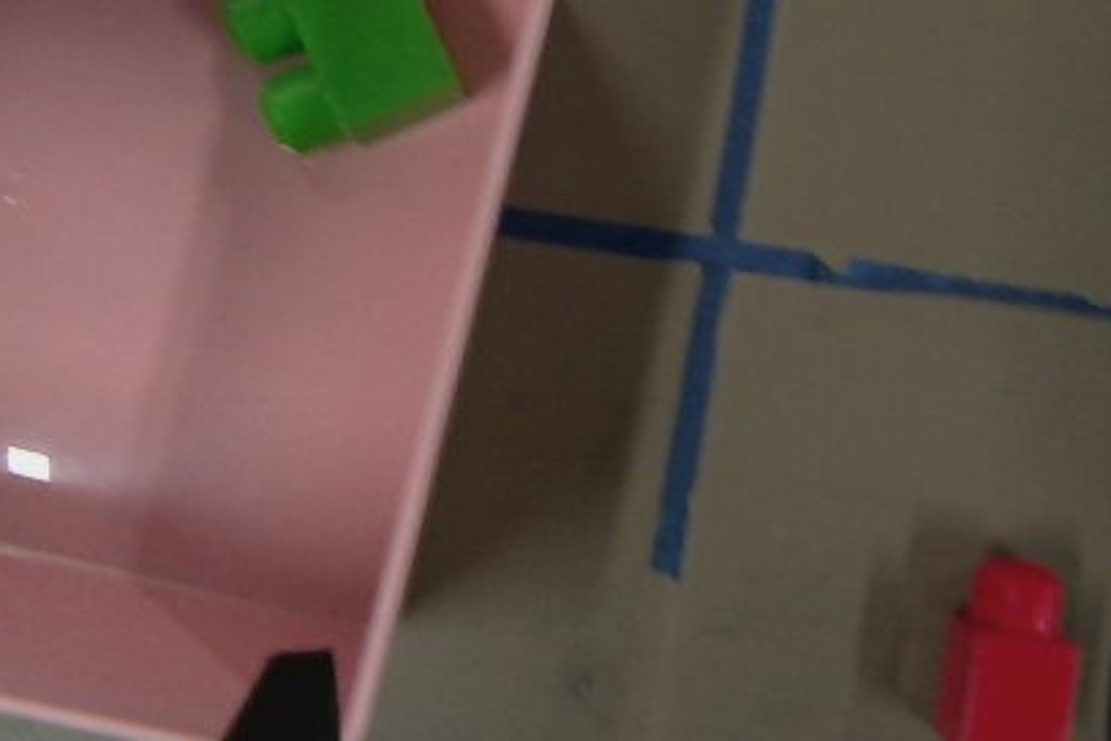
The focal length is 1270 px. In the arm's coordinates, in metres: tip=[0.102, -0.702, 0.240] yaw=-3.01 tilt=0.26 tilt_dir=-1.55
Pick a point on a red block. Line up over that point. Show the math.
Red block: at (1008, 663)
Spot straight below the gripper: (647, 517)
Error right in the image ≈ 0.105 m
Error up in the image ≈ -0.043 m
Image right, in the arm's axes = (cos(yaw), sin(yaw)) = (cos(-3.01), sin(-3.01)) = (-0.991, -0.131)
Image up, in the arm's axes = (-sin(yaw), cos(yaw)) = (0.131, -0.991)
Move = error right × image right + error up × image up = 0.105 × (-0.991, -0.131) + (-0.043) × (0.131, -0.991) = (-0.110, 0.029) m
Goal = tip + move = (0.102, -0.702) + (-0.110, 0.029) = (-0.008, -0.673) m
Distance to move = √((-0.110)² + 0.029²) = 0.114 m
Lined up already (within 0.02 m)? 0.114 ≥ 0.02, so no
